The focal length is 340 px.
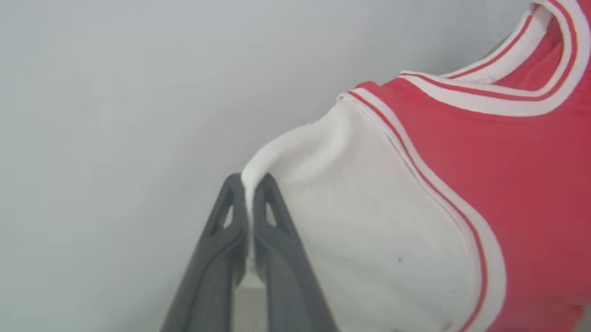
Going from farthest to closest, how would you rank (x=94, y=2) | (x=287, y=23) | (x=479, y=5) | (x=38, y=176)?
(x=479, y=5), (x=287, y=23), (x=38, y=176), (x=94, y=2)

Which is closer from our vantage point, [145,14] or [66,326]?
[145,14]

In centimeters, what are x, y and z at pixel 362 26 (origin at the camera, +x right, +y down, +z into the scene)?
(10.3, -21.7, 52.0)

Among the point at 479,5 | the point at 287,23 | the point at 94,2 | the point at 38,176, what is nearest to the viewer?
the point at 94,2

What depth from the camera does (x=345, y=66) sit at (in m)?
0.544

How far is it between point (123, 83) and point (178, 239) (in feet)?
0.911

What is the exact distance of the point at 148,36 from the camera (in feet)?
1.195

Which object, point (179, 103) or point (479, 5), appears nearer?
point (179, 103)

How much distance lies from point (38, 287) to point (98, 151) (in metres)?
0.241

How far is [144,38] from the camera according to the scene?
36.3 centimetres

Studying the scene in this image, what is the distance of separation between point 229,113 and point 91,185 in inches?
8.29

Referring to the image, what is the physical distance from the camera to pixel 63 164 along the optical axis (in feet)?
1.261

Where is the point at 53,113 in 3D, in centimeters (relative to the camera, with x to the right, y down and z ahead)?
(-27.5, -6.0, 35.0)

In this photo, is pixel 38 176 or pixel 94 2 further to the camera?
pixel 38 176

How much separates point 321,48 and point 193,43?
196 mm

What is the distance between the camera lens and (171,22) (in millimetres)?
370

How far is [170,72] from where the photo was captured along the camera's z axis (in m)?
0.398

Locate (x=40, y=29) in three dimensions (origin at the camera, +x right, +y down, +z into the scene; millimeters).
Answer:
(-258, -139, 305)

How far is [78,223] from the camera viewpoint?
0.434 m

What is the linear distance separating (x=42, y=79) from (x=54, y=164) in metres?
0.108

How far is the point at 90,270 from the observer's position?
1.588ft

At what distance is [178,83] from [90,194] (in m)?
0.192

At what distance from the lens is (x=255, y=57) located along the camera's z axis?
44.9 cm
